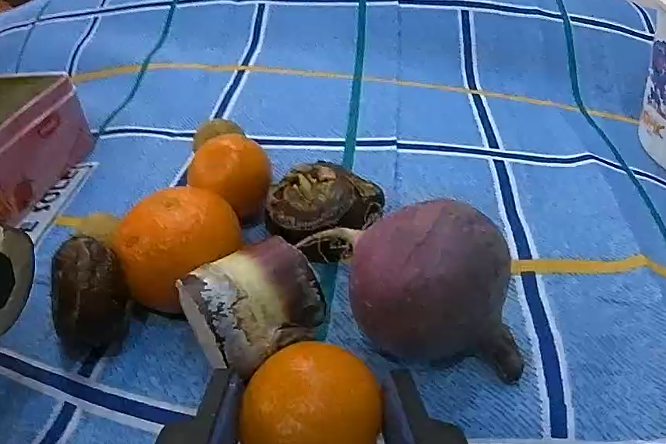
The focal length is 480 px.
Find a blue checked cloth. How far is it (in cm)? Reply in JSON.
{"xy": [516, 115], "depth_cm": 25.6}
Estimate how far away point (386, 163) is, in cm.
22.5
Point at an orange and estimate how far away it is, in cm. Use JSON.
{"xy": [312, 406], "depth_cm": 10.6}
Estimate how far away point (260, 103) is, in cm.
27.2
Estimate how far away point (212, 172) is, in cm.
18.4
